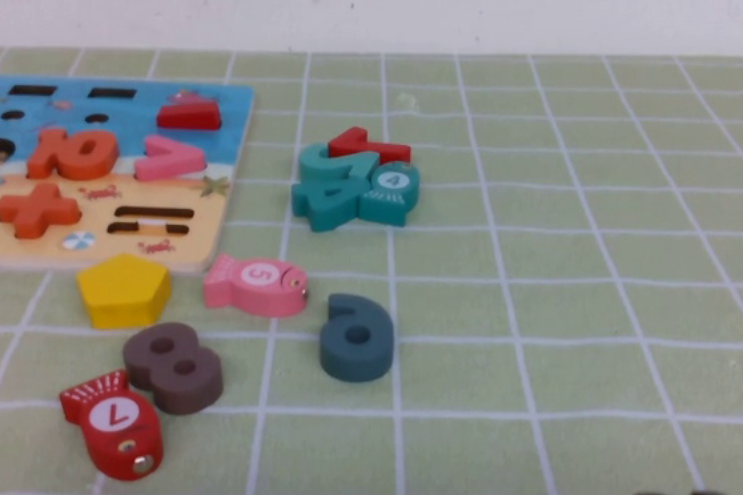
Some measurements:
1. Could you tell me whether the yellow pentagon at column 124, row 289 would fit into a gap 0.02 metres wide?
no
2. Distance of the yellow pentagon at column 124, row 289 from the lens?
37.6 centimetres or so.
